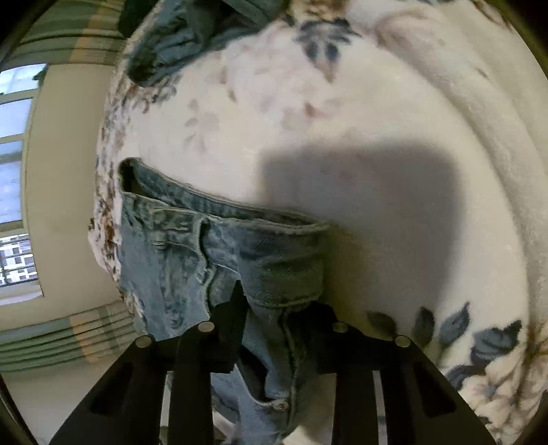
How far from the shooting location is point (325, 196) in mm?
91

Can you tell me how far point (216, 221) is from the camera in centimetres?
13.0

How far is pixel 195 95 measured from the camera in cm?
14.5

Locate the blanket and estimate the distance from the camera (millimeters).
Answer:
(394, 119), 63 millimeters

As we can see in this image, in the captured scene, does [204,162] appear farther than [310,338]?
Yes

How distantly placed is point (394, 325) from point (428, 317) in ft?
0.056

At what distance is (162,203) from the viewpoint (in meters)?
0.179

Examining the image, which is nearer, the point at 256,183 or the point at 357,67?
the point at 357,67

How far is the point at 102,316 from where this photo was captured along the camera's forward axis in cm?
100.3

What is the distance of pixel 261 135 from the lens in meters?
0.106

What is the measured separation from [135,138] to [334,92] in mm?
326

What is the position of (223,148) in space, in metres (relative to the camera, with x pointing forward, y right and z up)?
(0.126, -0.029, 0.053)

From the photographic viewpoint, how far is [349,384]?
1.85 inches

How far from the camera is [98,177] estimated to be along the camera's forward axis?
635mm

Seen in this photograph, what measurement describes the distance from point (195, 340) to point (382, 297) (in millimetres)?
79

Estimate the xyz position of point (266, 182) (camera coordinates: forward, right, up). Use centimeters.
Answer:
(11.0, -0.2, 2.6)

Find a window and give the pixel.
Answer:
(14, 171)

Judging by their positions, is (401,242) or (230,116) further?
(230,116)

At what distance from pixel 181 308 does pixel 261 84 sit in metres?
0.209
